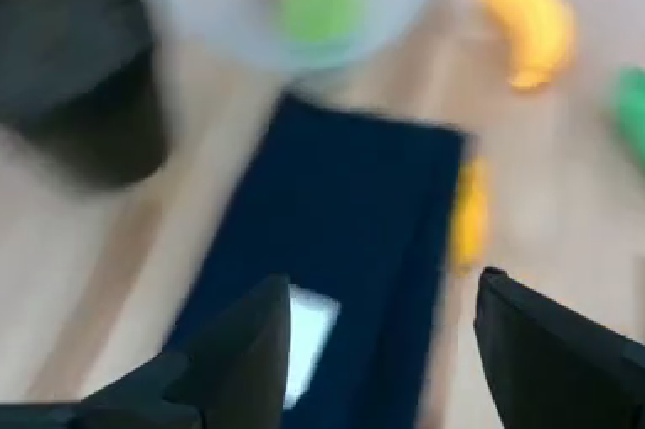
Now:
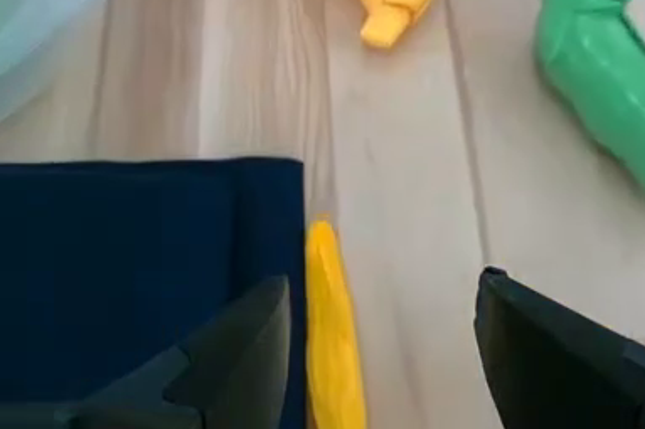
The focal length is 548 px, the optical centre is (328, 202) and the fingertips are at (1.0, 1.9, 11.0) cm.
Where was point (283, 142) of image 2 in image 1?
[462, 126]
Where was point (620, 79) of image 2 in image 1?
[643, 119]
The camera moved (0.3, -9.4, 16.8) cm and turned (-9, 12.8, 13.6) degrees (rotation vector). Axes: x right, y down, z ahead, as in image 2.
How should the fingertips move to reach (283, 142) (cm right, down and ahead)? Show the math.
In image 1: (462, 126)
Lens distortion: small
Corrected for the turn = (462, 126) rotated by (9, -12.8, -13.6) degrees = (309, 23)
Parallax in y = 23 - 142 = -119 px
Pixels from centre = 23 - 202 = -179 px
Depth = (focal length * move down - pixels from centre * move ahead) / parallax = (548 * (-9.4) - (-179) * 16.8) / (-119) = (-5151.2 - (-3007.2)) / (-119) = -2144 / (-119) = 18.0 cm
Right of the camera = (x - centre x) * depth / focal length = (283 - 328) * 18.0 / 548 = -1.5 cm
Down from the camera = (y - centre y) * depth / focal length = (142 - 202) * 18.0 / 548 = -2.0 cm
From the fingertips = (right, down, depth) - fingertips = (-1.5, -2.0, 18.0) - (1.0, 1.9, 11.0) = (-2.5, -3.9, 7.0) cm
Would the fingertips close on that exact spot? no
